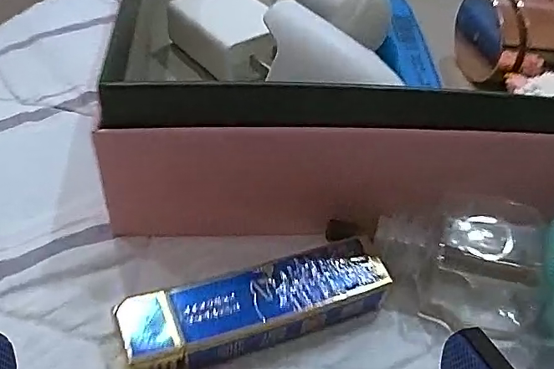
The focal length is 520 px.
Operator: For the blue foil carton located at column 253, row 311 to reach the pink box located at column 403, row 186, which vertical direction in the image does it need to move?
Options: down | up
Robot: up
Operator: which direction in depth does the white block located at column 214, row 27 travel to get to the blue foil carton located at column 253, row 311: farther from the camera or closer to it?
Options: farther | closer
Robot: closer
Operator: How must the pink box located at column 403, row 186 translate in the camera frame (left/right, up/down, forward/back) to arrive where the white block located at column 214, row 27 is?
Options: left 60 millimetres, up 67 millimetres, forward 59 millimetres | right 60 millimetres, up 67 millimetres, forward 59 millimetres | left 60 millimetres, down 67 millimetres, forward 59 millimetres | right 60 millimetres, down 67 millimetres, forward 59 millimetres
Robot: left 60 millimetres, up 67 millimetres, forward 59 millimetres
Operator: Left or right: which way does the pink box located at column 403, row 186 travel to reach the blue foil carton located at column 253, row 311 in this shot?
Options: right | left
Robot: left
Operator: Quick one: the blue foil carton located at column 253, row 311 narrower than 42 millimetres?
Options: No | Yes
Robot: Yes
